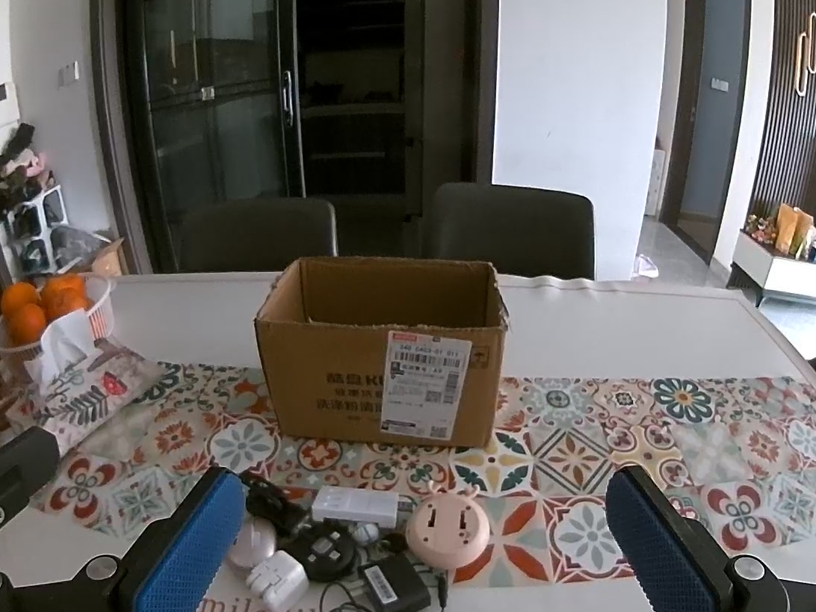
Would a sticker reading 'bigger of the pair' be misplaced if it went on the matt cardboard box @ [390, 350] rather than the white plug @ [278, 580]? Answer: no
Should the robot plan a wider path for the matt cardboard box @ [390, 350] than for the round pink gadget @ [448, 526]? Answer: yes
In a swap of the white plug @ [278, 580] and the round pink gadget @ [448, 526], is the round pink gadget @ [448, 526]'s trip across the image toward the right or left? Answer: left
